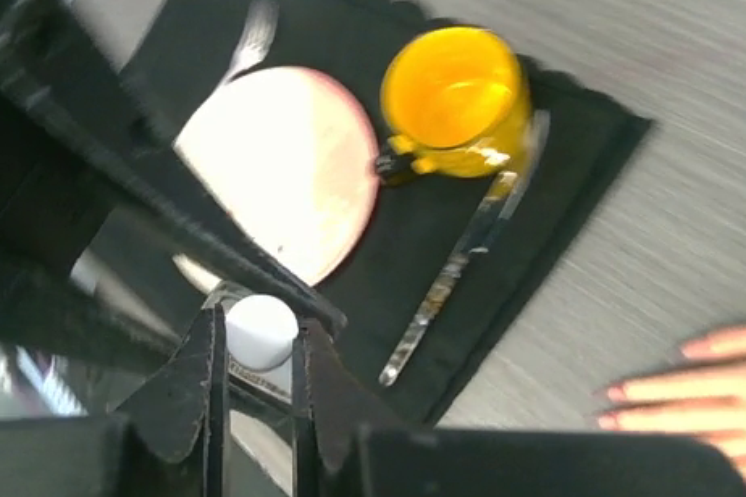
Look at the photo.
<question>Let me know whether the yellow cup exceeds 5.9 inches in width.
A: No
B: Yes</question>
<answer>A</answer>
